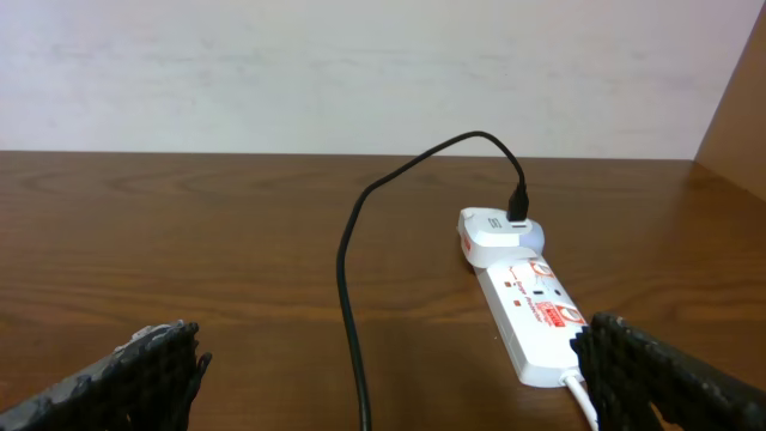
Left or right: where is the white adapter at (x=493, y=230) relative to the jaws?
Right
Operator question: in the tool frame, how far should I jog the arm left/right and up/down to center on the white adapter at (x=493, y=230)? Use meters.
Right: 0.099 m; down: 0.085 m
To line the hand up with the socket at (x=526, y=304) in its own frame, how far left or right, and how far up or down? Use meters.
Right: 0.116 m; down: 0.124 m
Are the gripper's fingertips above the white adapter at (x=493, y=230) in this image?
No
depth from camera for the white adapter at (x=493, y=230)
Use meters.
Approximately 0.343 m
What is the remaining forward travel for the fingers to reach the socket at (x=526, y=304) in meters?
Approximately 0.181 m
